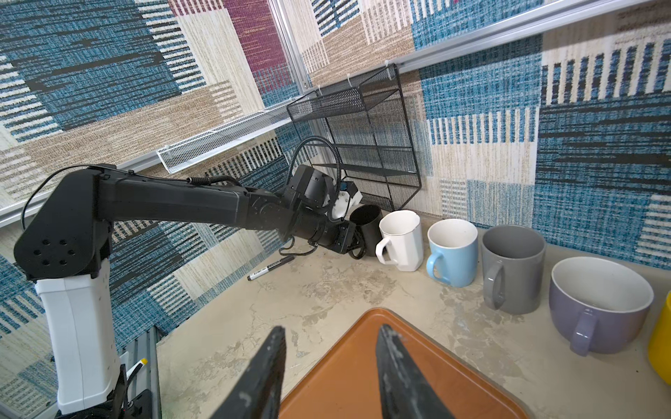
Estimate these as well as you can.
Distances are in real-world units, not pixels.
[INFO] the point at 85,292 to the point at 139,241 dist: 0.372 m
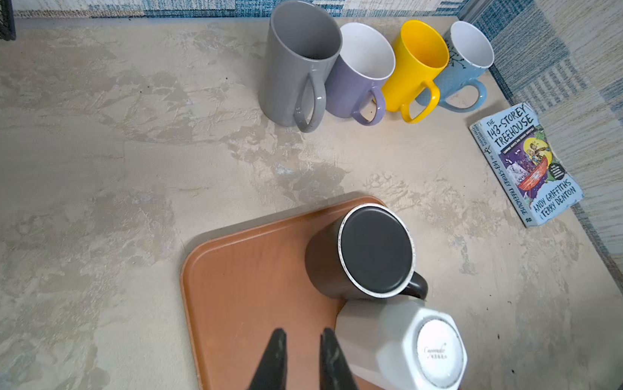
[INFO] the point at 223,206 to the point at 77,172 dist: 0.151 m
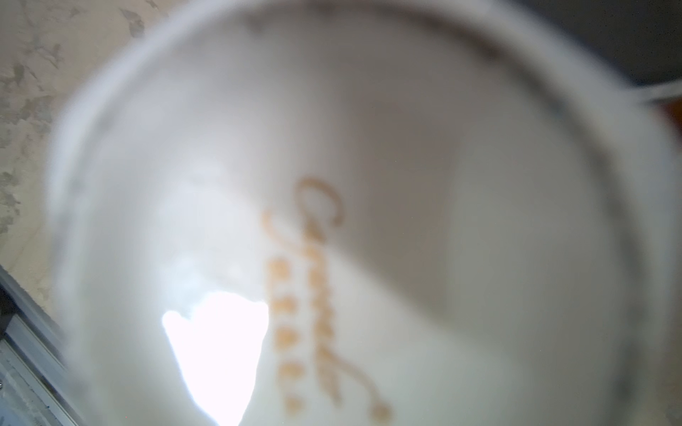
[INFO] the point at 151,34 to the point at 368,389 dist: 0.291 m
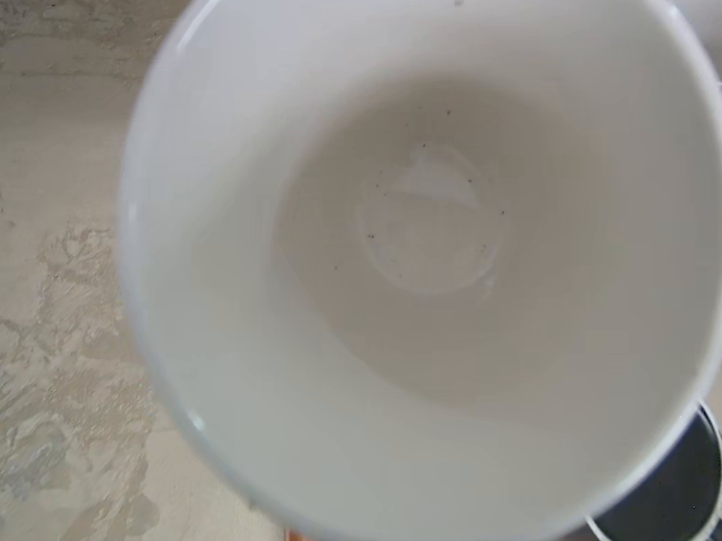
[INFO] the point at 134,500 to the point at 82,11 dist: 0.288 m
